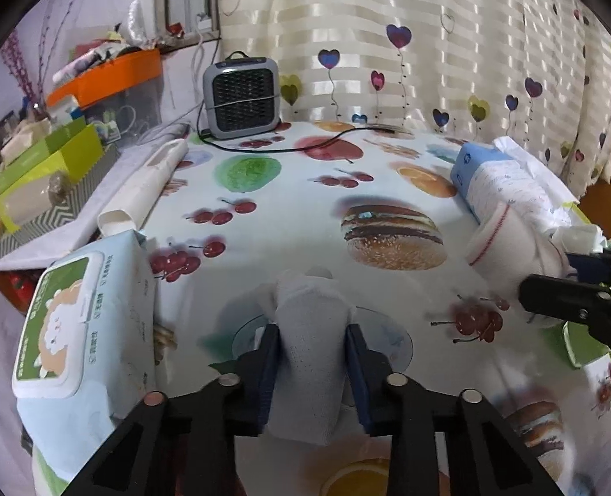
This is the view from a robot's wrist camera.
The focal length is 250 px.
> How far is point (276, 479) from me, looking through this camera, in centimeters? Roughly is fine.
roughly 9 centimeters
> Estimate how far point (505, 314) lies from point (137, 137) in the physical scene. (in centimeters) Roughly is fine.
roughly 69 centimeters
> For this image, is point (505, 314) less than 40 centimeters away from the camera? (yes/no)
yes
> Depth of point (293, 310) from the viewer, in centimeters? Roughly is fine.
roughly 11 centimeters
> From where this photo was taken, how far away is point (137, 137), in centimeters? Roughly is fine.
roughly 45 centimeters
